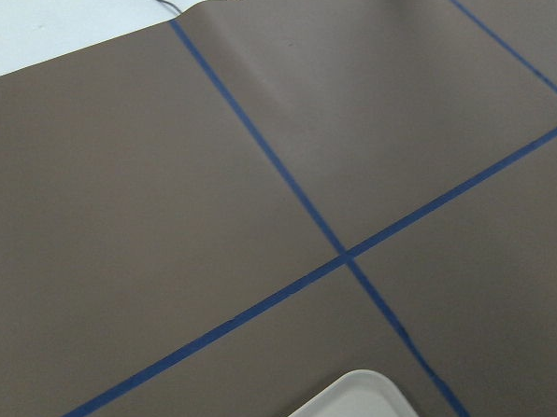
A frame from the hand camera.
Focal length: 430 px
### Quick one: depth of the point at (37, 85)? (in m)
approximately 0.519 meters

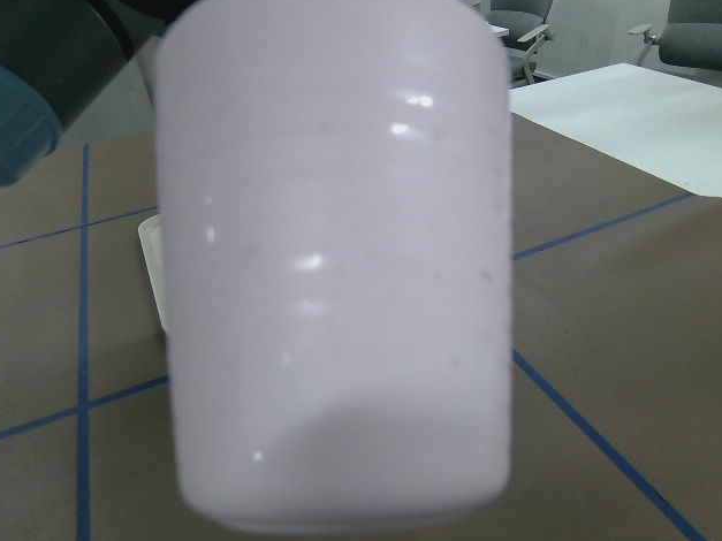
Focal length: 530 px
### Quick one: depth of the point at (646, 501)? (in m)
approximately 0.390 meters

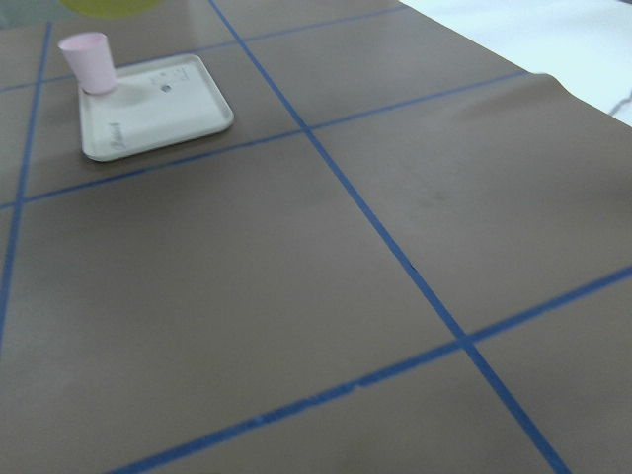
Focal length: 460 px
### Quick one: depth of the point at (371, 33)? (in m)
approximately 0.947 meters

